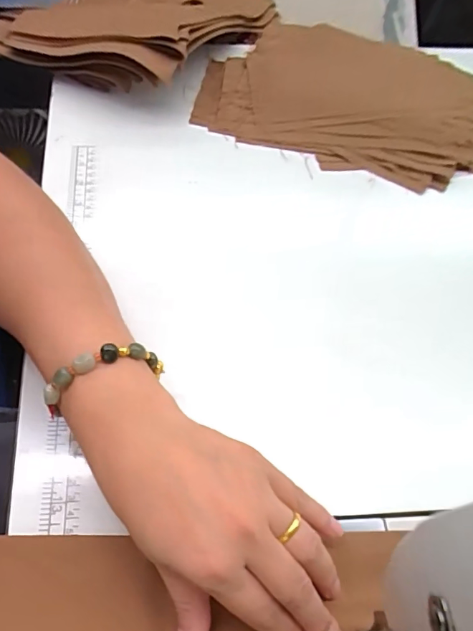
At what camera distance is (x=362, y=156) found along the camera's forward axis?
476 millimetres

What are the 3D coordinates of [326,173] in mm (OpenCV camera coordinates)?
(80, -127, 465)

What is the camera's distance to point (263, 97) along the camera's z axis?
48.9cm

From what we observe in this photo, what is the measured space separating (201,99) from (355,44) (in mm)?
170

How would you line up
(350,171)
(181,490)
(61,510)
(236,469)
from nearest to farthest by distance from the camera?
(181,490) → (236,469) → (61,510) → (350,171)

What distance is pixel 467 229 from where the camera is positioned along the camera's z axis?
488mm

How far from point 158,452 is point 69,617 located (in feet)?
0.35

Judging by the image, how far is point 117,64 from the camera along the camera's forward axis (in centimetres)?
44.6

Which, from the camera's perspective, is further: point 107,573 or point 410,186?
point 410,186

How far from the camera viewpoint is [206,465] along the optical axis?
8.43 inches

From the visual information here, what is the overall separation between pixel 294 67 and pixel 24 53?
26.5 centimetres

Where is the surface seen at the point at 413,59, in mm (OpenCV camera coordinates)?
(171, -247, 526)

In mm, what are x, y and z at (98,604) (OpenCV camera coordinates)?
(-76, 159, 214)

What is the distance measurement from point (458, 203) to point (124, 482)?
0.42 metres

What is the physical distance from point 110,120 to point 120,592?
41.4 centimetres

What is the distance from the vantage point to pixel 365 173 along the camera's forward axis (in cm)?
46.5

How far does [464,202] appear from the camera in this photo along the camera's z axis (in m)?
0.48

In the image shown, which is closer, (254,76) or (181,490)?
(181,490)

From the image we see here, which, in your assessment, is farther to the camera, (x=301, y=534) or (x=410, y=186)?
(x=410, y=186)

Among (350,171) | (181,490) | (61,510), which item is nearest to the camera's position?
(181,490)

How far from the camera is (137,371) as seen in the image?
0.24m

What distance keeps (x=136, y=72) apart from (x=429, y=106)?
0.28 meters

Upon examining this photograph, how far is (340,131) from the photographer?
1.566 ft
